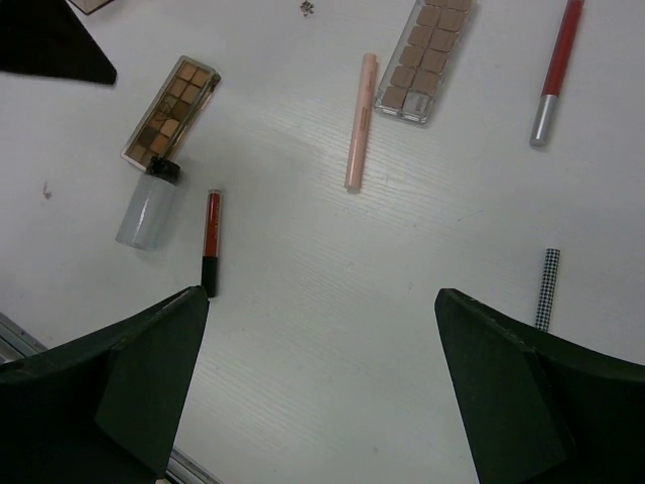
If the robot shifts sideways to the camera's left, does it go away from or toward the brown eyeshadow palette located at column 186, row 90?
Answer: toward
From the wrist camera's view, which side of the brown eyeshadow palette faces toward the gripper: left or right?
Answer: right
